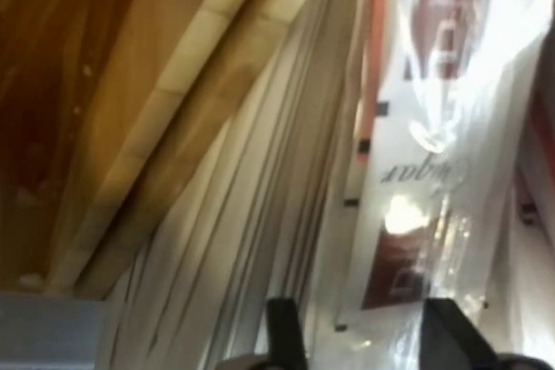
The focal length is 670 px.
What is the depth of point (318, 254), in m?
0.161
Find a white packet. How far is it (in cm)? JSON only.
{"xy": [430, 141], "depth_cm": 15.0}
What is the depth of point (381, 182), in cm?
15.0
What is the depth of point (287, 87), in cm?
15.2
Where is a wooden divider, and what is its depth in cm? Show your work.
Position in the image: (195, 105)
Endpoints: (188, 92), (230, 118)
Apparent size = sqrt((230 - 188)**2 + (118 - 92)**2) = 49 px
True size ~ 1.2 cm
Depth = focal length * true size / apparent size = 670 * 1.2 / 49 = 16.4 cm
